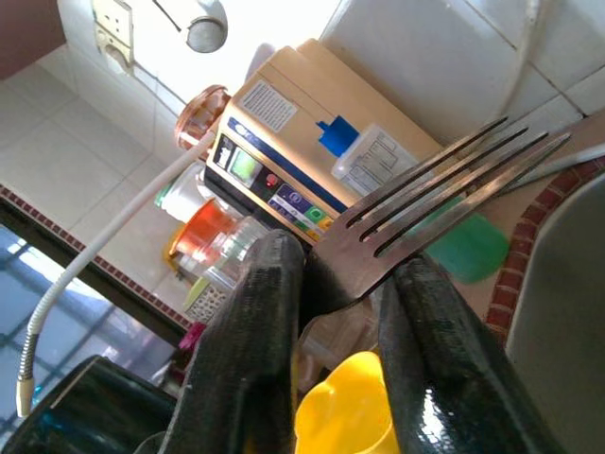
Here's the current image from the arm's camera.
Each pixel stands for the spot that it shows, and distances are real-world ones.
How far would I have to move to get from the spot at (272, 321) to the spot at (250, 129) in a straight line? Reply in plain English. roughly 0.326 m
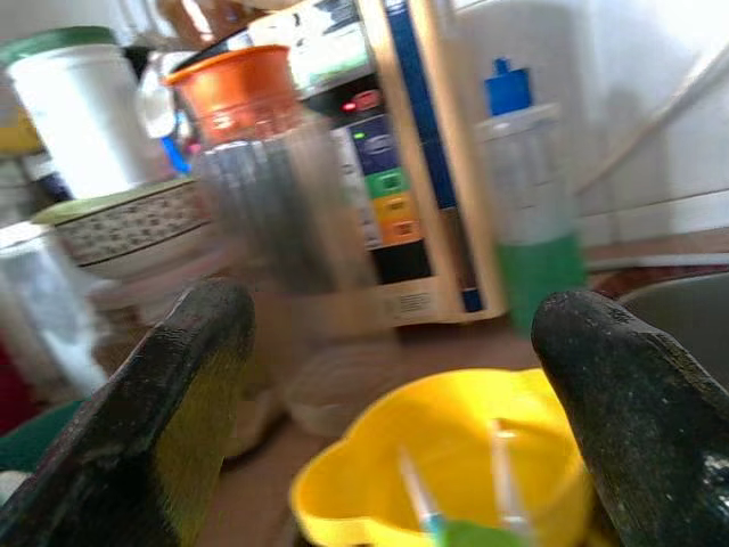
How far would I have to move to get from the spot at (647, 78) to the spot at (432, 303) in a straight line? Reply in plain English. roughly 0.302 m
